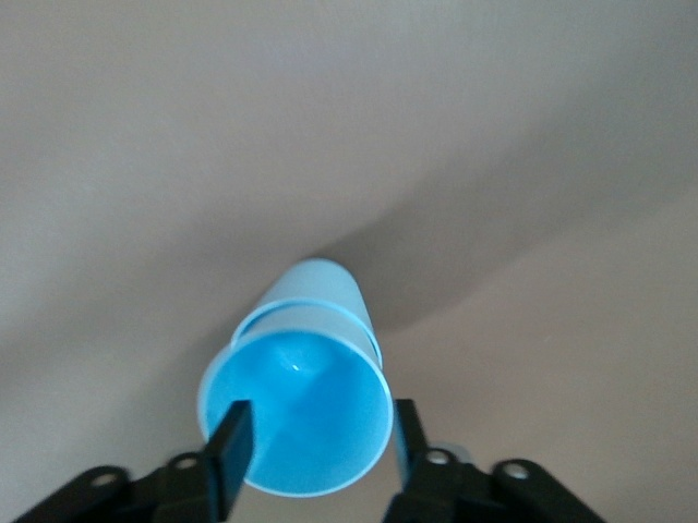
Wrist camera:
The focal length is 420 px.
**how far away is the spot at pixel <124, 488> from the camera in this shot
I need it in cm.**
10.5cm

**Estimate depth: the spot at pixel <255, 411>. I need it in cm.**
20.2cm

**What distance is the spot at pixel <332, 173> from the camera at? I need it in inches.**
10.2in

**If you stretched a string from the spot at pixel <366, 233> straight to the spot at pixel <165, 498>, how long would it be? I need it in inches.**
7.8in

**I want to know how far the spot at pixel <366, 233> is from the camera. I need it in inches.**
10.7in

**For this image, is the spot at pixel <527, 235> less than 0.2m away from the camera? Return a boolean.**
false

